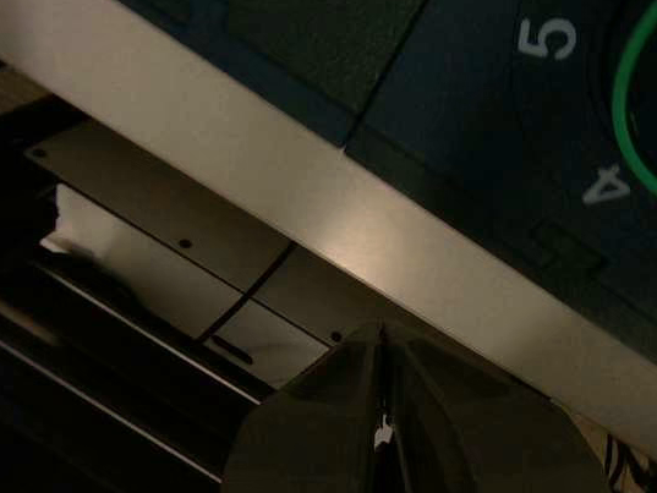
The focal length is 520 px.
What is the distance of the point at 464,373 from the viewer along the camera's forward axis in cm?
9.8

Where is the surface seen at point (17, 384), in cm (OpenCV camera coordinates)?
(-16.7, 7.5, 28.7)

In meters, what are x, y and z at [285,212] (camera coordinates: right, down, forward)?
(-0.021, -0.017, 0.259)

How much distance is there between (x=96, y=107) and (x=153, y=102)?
1.49 inches

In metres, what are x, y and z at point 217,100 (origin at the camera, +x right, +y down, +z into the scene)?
(-0.050, -0.067, 0.240)

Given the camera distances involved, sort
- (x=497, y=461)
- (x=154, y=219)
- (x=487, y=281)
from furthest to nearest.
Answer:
(x=154, y=219), (x=487, y=281), (x=497, y=461)

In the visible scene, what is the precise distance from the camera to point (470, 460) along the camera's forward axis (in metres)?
0.070

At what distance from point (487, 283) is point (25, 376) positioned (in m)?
0.251

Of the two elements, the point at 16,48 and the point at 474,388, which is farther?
the point at 16,48

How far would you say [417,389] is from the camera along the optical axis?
98 mm

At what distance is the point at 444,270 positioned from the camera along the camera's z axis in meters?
0.241

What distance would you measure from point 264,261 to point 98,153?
0.172 m

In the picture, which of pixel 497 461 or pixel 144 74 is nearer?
pixel 497 461

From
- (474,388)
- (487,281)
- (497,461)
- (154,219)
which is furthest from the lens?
(154,219)

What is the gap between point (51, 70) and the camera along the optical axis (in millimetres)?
269

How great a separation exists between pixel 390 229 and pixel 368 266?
0.026 meters

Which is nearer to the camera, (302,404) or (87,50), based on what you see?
(302,404)

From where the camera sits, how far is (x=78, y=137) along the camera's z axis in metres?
0.454

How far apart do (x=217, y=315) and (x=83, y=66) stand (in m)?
0.235

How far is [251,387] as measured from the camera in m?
0.330

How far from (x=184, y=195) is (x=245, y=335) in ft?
0.432

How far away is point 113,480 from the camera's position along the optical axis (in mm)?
271

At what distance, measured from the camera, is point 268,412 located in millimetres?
85
